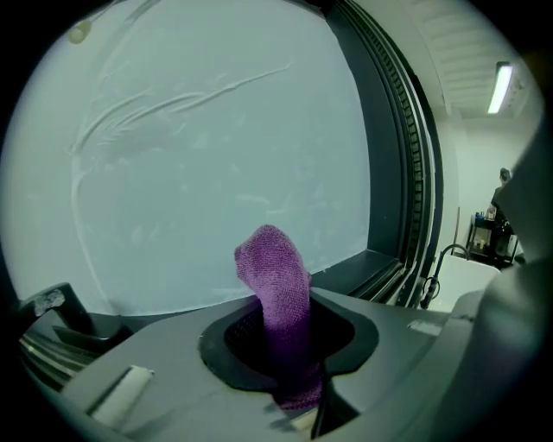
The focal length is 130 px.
Please tell me whether the spot at pixel <225, 234> or the bottom rail at <362, 270> is farther from the camera.
(A) the bottom rail at <362, 270>
(B) the spot at pixel <225, 234>

(A) the bottom rail at <362, 270>

Could you estimate how far the cloth at <276, 293> is from the camera?
(A) 7.6 centimetres
(B) 15.9 centimetres
(C) 11.0 centimetres
(D) 5.2 centimetres

(A) 7.6 centimetres

The spot at pixel <173, 235> is how far from the camera?
(A) 3.1 centimetres
(B) 8.9 centimetres
(C) 5.2 centimetres

(B) 8.9 centimetres

Give me the range from the camera to the spot at pixel <262, 211>.
(A) 6.1 centimetres
(B) 11.9 centimetres
(C) 3.1 centimetres

(B) 11.9 centimetres

What's the distance from my viewpoint to the spot at pixel <335, 268>?
(A) 16.6 centimetres
(B) 10.7 centimetres

(A) 16.6 centimetres

Please tell me the depth of the spot at pixel <357, 246> as seen from the camera.
(A) 3.8 centimetres
(B) 19.4 centimetres
(C) 6.6 centimetres
(D) 11.3 centimetres

(B) 19.4 centimetres

Verify: the spot at pixel <380, 211> has smaller depth from the camera than the spot at pixel <324, 154>.
(A) Yes
(B) No

(B) No

